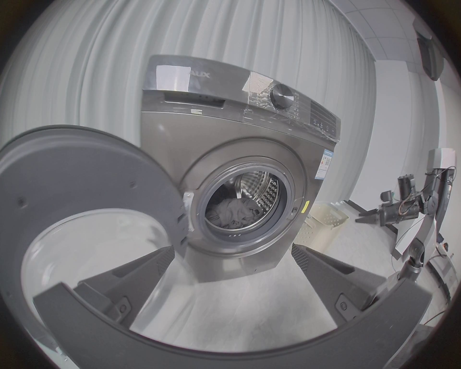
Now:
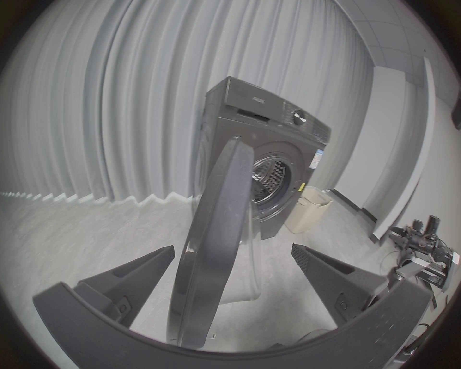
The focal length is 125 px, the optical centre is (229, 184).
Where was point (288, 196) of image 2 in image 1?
[286, 220]
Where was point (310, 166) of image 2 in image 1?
[317, 176]
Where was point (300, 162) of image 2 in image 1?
[298, 171]
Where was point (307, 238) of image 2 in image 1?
hidden
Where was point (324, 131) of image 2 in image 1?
[330, 121]
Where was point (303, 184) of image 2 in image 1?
[307, 202]
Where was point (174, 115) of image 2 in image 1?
hidden
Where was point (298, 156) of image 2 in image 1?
[295, 162]
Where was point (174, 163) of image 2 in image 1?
hidden
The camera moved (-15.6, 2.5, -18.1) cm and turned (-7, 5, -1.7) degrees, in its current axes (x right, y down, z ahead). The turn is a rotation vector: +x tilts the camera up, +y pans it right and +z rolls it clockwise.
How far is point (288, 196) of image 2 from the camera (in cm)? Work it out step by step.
Match in image 1: (286, 220)
Lens distortion: too large to triangulate
Depth by eye ≈ 67.3 cm
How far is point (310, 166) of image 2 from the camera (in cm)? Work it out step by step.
Match in image 1: (317, 176)
Lens distortion: too large to triangulate
Depth by eye ≈ 59.9 cm
